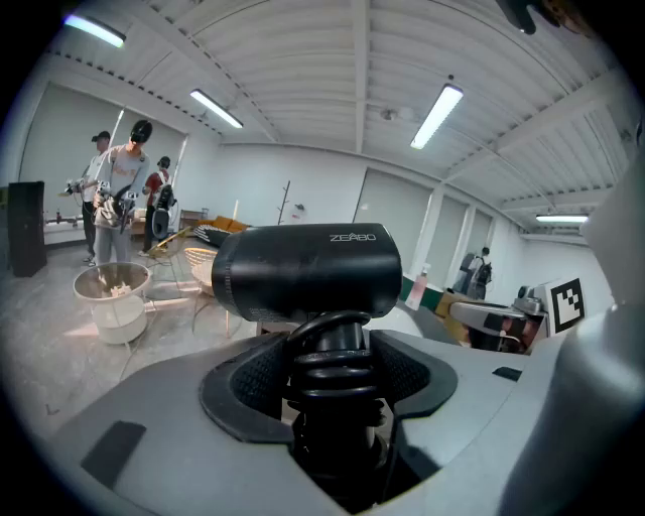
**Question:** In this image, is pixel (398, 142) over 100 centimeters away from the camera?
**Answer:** Yes

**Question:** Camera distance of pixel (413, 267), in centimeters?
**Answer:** Pixel (413, 267) lies at roughly 326 centimeters from the camera.

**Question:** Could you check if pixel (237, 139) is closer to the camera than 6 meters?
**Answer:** Yes

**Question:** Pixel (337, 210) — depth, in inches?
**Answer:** From where the picture was taken, pixel (337, 210) is about 127 inches away.

